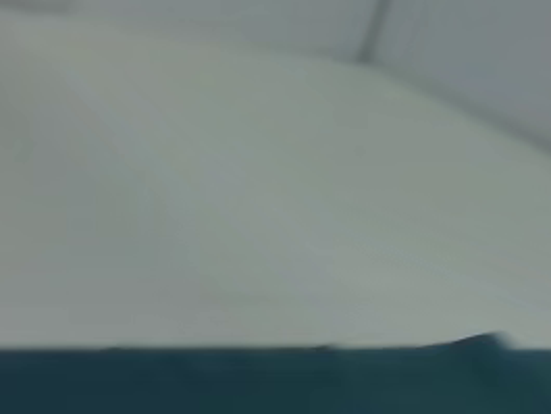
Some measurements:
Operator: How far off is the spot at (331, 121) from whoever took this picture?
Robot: 42.0in.
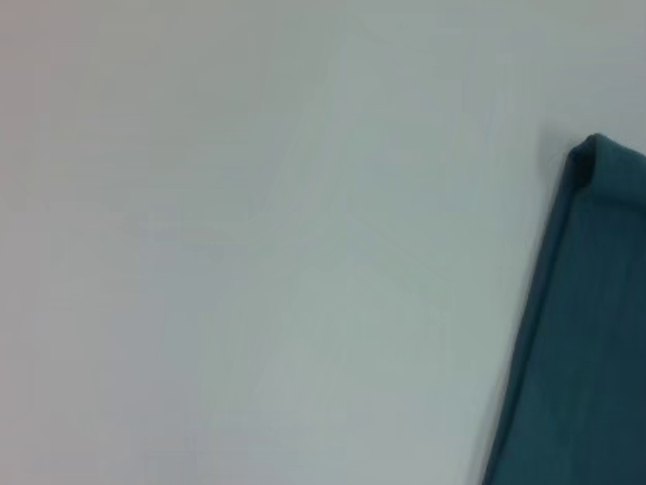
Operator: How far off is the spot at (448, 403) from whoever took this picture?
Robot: 9.0in.
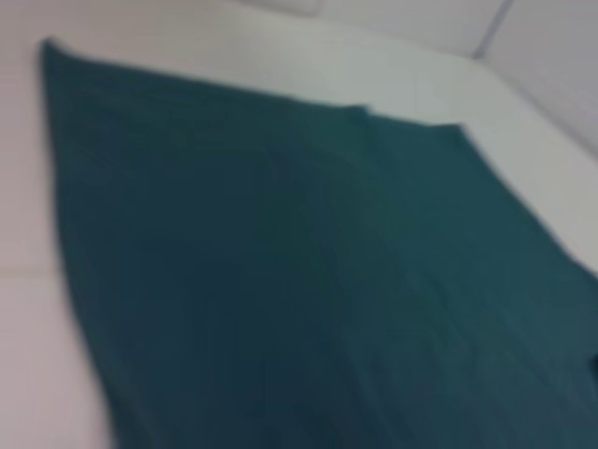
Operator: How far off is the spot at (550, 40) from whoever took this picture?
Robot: 39.7in.
